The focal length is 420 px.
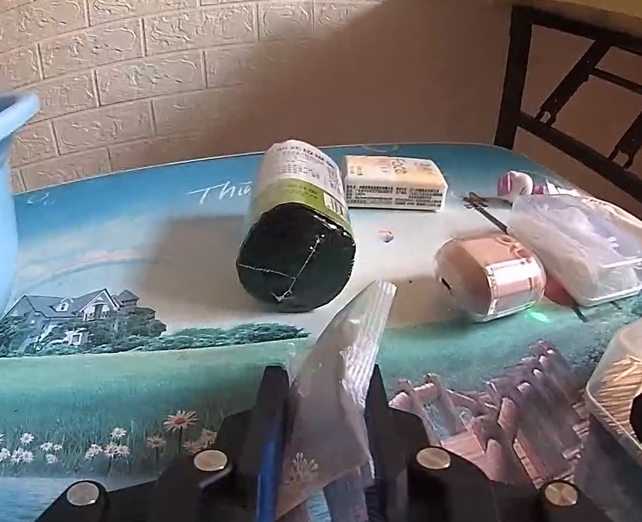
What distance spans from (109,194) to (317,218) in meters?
0.21

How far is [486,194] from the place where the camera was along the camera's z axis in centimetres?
29.1

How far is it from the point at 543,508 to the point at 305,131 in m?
0.78

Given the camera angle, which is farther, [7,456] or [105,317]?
[105,317]

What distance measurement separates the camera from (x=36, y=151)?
2.157 ft

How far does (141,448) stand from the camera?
0.12 m

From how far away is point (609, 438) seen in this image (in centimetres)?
11.5

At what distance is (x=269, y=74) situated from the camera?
70.4cm

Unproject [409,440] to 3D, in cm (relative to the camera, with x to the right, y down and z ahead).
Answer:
(1.9, 3.9, 8.5)

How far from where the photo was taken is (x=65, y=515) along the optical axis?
0.06 metres

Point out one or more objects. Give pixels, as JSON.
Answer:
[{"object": "small clear plastic packet", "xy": [343, 354]}]

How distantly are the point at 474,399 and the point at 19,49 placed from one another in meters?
0.84

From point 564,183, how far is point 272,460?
1.139 feet

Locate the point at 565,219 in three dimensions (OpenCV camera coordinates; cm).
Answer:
(14.1, -2.5, 21.6)

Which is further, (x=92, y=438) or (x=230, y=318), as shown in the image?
(x=230, y=318)

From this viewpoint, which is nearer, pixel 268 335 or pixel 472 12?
pixel 268 335

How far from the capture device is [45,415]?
0.12 meters

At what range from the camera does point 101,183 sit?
0.31 meters
